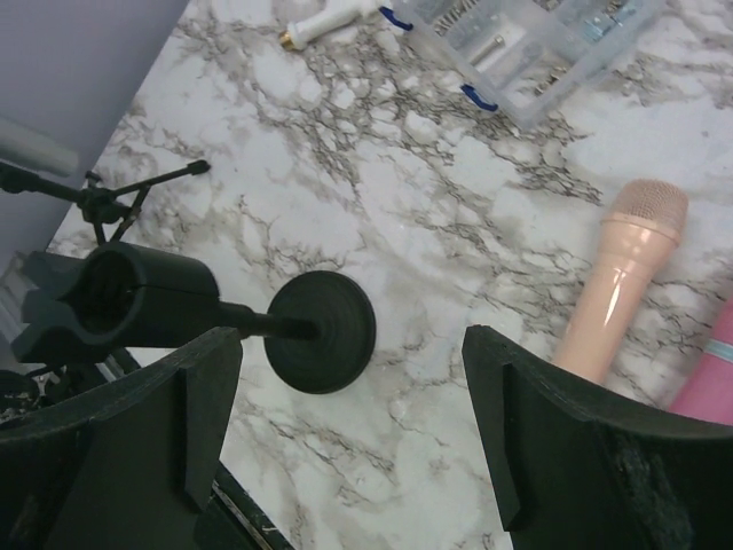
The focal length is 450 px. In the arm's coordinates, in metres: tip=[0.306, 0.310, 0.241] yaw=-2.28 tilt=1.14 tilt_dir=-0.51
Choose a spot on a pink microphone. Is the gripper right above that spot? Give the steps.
Pink microphone: pixel (706, 395)
Going straight down, the gripper lands at: (476, 361)
Error right in the picture ~ 0.139 m
Error up in the picture ~ -0.025 m
Picture right, in the arm's axes = (cos(yaw), sin(yaw)) = (cos(-2.28), sin(-2.28)) = (-0.651, -0.759)
Picture up, in the arm's axes = (-sin(yaw), cos(yaw)) = (0.759, -0.651)
Move = error right * picture right + error up * picture up = 0.139 * (-0.651, -0.759) + (-0.025) * (0.759, -0.651) = (-0.109, -0.089) m
Target = tip + move = (0.306, 0.310) + (-0.109, -0.089) = (0.197, 0.221) m
Distance to move = sqrt((-0.109)**2 + (-0.089)**2) = 0.141 m
Lined up (within 0.02 m)? 0.141 >= 0.02, so no
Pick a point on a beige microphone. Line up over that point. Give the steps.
Beige microphone: pixel (645, 220)
Going straight down, the gripper lands at: (476, 361)
Error right in the picture ~ 0.119 m
Error up in the picture ~ 0.081 m
Picture right, in the arm's axes = (cos(yaw), sin(yaw)) = (cos(-2.28), sin(-2.28)) = (-0.651, -0.759)
Picture up, in the arm's axes = (-sin(yaw), cos(yaw)) = (0.759, -0.651)
Move = error right * picture right + error up * picture up = 0.119 * (-0.651, -0.759) + 0.081 * (0.759, -0.651) = (-0.016, -0.143) m
Target = tip + move = (0.306, 0.310) + (-0.016, -0.143) = (0.290, 0.167) m
Distance to move = sqrt((-0.016)**2 + (-0.143)**2) = 0.144 m
Lined up to begin with (within 0.02 m)? 0.144 >= 0.02, so no
